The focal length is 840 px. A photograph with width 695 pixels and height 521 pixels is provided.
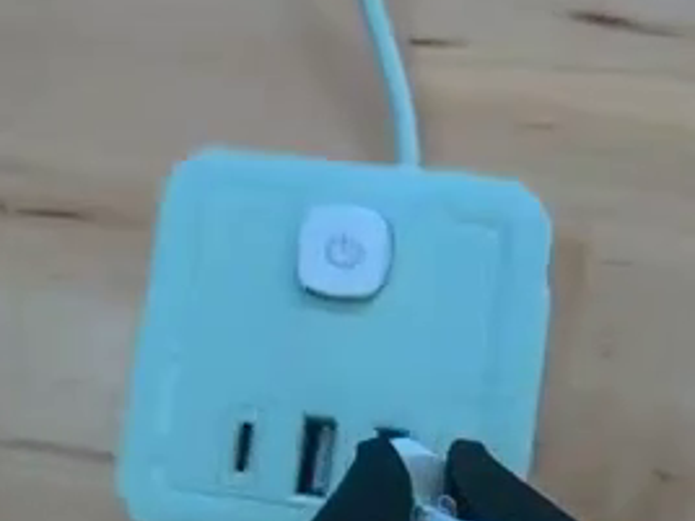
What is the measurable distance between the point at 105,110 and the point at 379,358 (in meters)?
0.14

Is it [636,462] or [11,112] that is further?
[11,112]

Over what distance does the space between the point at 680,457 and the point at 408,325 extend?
0.11 meters

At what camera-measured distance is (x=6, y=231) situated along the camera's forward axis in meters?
0.24

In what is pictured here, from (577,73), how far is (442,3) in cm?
4.2

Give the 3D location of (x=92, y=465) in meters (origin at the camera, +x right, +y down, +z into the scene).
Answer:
(-0.070, 0.056, 0.226)

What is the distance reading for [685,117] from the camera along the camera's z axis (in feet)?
0.73

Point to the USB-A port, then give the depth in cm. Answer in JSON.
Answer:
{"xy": [315, 454], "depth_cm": 13.4}

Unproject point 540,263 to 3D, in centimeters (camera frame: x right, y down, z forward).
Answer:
(3.1, 0.1, 13.8)

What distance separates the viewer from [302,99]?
23.8 centimetres

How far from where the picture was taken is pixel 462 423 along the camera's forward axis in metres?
0.13

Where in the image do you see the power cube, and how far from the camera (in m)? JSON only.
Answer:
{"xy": [346, 351], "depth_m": 0.136}

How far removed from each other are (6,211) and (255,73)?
0.268ft

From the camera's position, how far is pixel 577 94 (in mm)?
227

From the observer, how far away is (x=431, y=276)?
137 millimetres

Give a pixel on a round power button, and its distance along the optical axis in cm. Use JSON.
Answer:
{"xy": [346, 255], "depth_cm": 13.8}

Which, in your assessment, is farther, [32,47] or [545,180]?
[32,47]

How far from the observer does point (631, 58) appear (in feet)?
0.74

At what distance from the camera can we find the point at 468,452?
101 mm

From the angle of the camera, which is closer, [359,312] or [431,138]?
[359,312]
